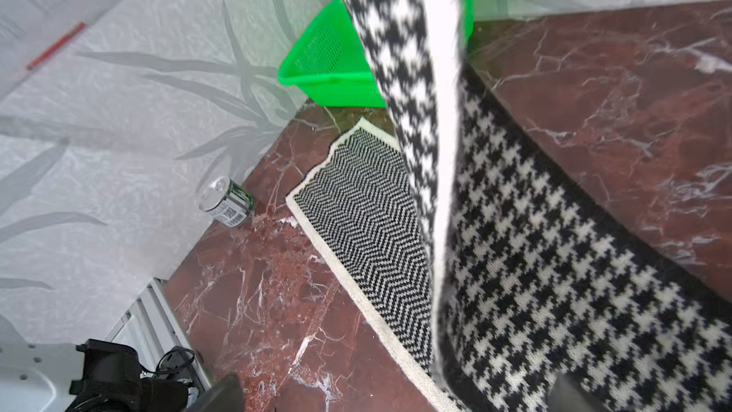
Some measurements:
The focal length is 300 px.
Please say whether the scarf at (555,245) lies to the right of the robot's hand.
Yes.
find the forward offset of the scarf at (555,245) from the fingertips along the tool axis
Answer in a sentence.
Depth-wise, along the approach, the scarf at (555,245) lies in front of the fingers by 0.197 m.
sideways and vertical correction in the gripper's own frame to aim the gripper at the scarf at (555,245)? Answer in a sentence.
The in-plane displacement from the gripper axis to the scarf at (555,245) amounts to 0.159 m right and 0.075 m down.
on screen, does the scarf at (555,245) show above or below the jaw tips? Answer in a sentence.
The scarf at (555,245) appears above the jaw tips in the 2D image.
